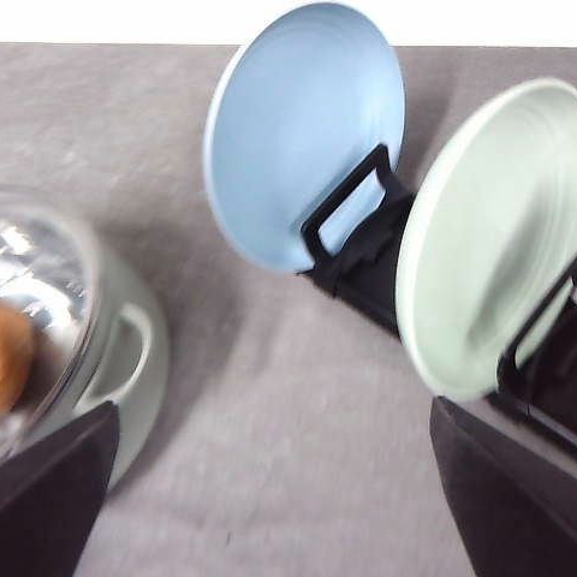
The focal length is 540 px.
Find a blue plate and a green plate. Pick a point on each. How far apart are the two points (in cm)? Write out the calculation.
Blue plate: pixel (308, 96), depth ≈ 42.5 cm
Green plate: pixel (503, 213), depth ≈ 36.3 cm
Gap across the image ≈ 16.0 cm
Depth gap = 42.5 - 36.3 = 6.2 cm
Straight-line distance = sqrt(gap across the image^2 + depth gap^2) = sqrt(16.0^2 + 6.2^2) = 17.2 cm
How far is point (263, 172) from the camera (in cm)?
42.7
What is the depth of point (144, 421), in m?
0.408
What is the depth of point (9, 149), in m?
0.684
